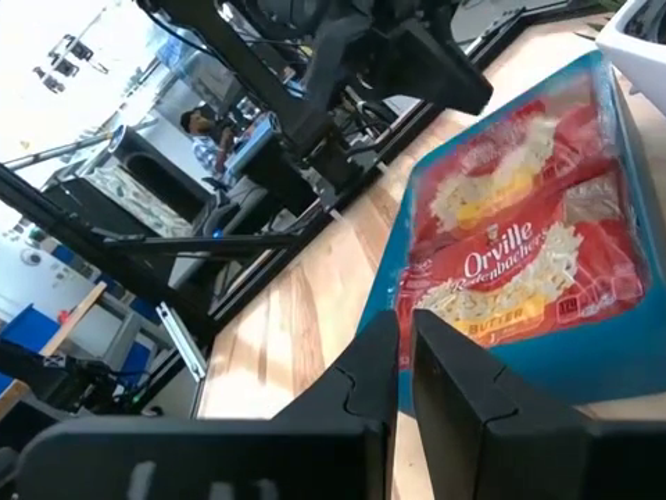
**What's the camera depth reading for the spot at pixel x=656, y=85?**
14.3 cm.

**What is the depth value of the spot at pixel x=204, y=286?**
108.8 cm.

**Looking at this photo, would you say the spot at pixel x=369, y=49 is nearer to the camera than the spot at pixel x=361, y=178?**
Yes.

**Which one's nearer, the spot at pixel x=90, y=386 or the spot at pixel x=613, y=92?**
The spot at pixel x=613, y=92.

**Is it more than 10 cm from the camera to the spot at pixel x=422, y=360?**
No.

**I'd like to know the distance between the spot at pixel x=369, y=49 and the spot at pixel x=361, y=178.**
43.5 cm.

